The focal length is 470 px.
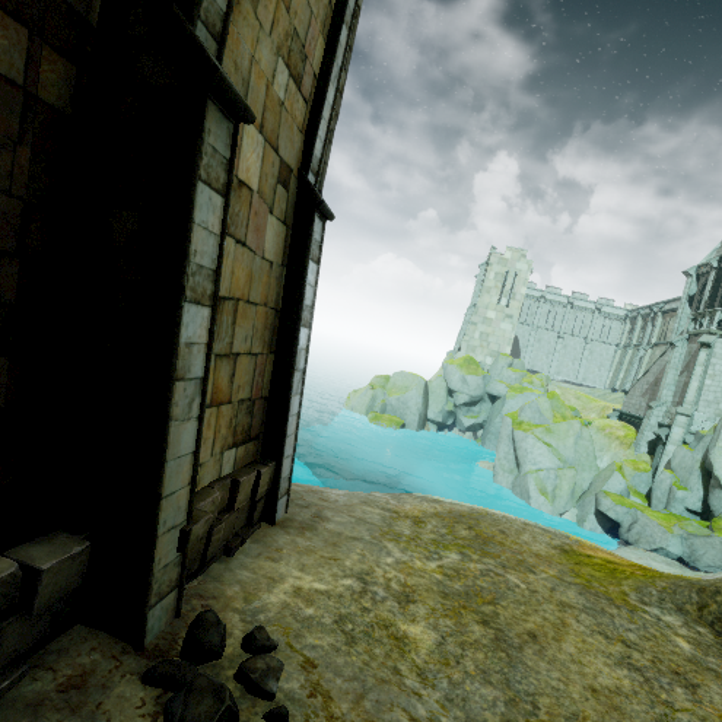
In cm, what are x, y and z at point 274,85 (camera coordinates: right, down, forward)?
(-120, -389, 685)

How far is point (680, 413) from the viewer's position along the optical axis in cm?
2768

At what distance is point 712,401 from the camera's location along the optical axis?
27.7 meters

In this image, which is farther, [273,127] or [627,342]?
[627,342]

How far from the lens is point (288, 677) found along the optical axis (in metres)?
4.93

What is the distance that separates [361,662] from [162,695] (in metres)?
2.20

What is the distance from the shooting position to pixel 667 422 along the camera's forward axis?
29.5m

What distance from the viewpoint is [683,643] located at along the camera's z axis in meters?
7.38

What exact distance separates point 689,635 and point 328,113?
1130cm

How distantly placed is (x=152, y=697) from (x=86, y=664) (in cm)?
70

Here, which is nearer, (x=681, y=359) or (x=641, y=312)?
(x=681, y=359)

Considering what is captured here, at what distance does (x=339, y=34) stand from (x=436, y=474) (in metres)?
31.8

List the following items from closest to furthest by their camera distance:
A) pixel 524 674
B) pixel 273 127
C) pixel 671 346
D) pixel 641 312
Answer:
pixel 524 674, pixel 273 127, pixel 671 346, pixel 641 312

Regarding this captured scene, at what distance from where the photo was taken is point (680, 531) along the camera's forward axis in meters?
21.4

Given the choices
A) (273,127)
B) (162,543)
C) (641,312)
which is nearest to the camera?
(162,543)

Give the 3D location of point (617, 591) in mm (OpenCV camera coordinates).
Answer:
(5173, 4649, 8959)

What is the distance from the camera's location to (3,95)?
413 cm

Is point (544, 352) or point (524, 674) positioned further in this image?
point (544, 352)

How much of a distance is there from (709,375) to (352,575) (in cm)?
2984

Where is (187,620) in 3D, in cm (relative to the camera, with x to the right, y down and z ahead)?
(-202, 305, 545)

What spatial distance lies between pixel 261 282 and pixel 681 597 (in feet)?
32.6

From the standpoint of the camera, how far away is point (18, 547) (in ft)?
14.2

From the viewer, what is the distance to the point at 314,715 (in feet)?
14.9
